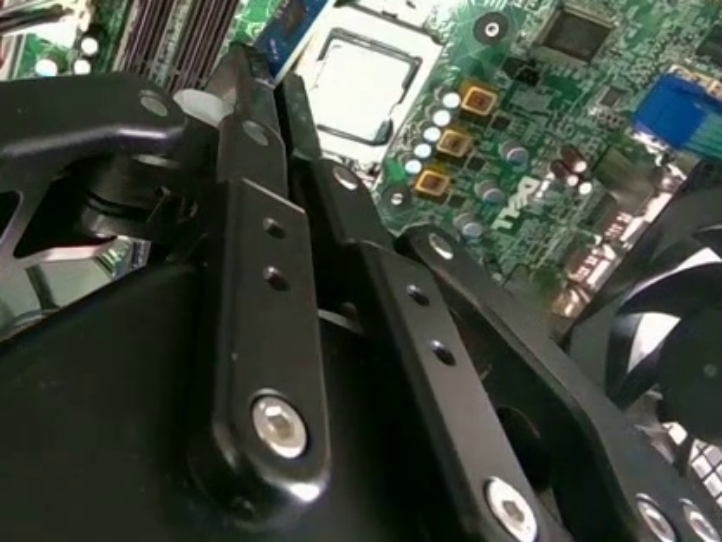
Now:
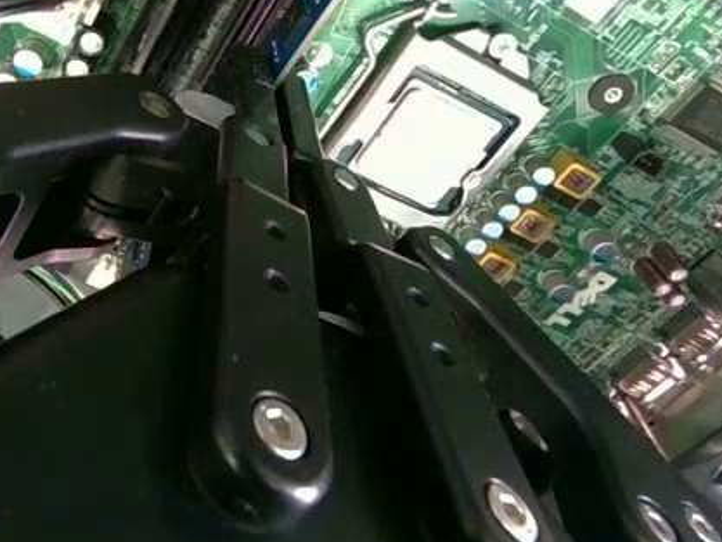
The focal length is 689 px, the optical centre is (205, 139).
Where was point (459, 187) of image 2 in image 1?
[389, 120]
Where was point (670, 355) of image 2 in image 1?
[603, 242]
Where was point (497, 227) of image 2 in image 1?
[426, 148]
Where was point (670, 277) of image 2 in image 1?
[575, 170]
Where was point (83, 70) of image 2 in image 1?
[87, 69]
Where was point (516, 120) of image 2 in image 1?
[420, 59]
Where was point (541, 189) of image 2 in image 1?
[454, 112]
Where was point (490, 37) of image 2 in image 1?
out of view
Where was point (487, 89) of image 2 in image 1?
[392, 39]
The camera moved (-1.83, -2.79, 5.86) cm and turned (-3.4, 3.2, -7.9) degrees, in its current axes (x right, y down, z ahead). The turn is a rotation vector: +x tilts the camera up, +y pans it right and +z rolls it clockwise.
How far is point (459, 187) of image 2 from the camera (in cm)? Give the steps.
Same point in image 1: (389, 120)
Lens distortion: small
With the camera's turn undone = (389, 120) rotated by (3.4, -3.2, 7.9) degrees = (352, 102)
Disparity in x = 352 − 459 = -107 px
Pixels from centre = 352 − 205 = 147 px
Depth = (focal length × move right − pixels from centre × move ahead) / disparity = (689 × (-1.83) − 147 × 5.86) / (-107) = (-1260.87 − 861.42) / (-107) = -2122.29 / (-107) = 19.8 cm
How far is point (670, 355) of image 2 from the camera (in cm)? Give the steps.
Same point in image 1: (603, 242)
Lens distortion: too large to triangulate
Depth ≈ 23.1 cm
